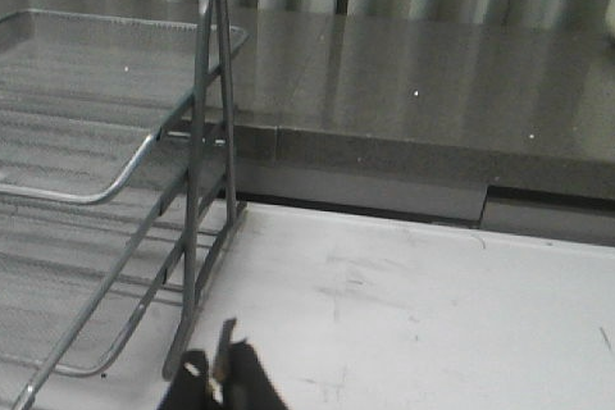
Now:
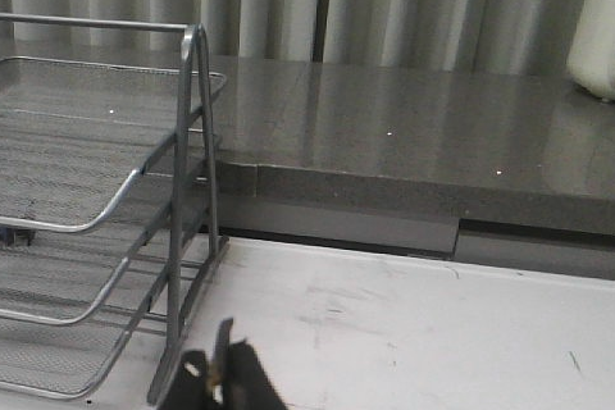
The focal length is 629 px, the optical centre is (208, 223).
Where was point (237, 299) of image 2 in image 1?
[255, 268]
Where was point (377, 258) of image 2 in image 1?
[400, 225]
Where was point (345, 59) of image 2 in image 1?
[370, 12]
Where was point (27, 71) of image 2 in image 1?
[39, 25]
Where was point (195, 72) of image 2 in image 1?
[214, 26]
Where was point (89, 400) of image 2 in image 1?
[103, 374]
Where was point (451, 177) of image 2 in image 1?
[482, 142]
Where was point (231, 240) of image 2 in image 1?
[249, 206]
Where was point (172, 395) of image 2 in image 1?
on the gripper
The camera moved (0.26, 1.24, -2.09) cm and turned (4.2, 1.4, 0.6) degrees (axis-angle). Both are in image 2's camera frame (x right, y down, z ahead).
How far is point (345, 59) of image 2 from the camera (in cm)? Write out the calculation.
Same point in image 1: (370, 12)
Lens distortion: small
Without the rotation = (370, 12) rotated by (-4.2, -1.4, -0.6) degrees = (349, 62)
Disparity in x = 349 − 345 = 4 px, too small to triangulate
Estimated depth ≈ 127.7 cm
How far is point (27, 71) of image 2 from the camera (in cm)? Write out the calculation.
Same point in image 1: (39, 25)
Lens distortion: small
Without the rotation = (39, 25) rotated by (-4.2, -1.4, -0.6) degrees = (24, 75)
Disparity in y = 75 − 71 = 4 px, too small to triangulate
Estimated depth ≈ 71.0 cm
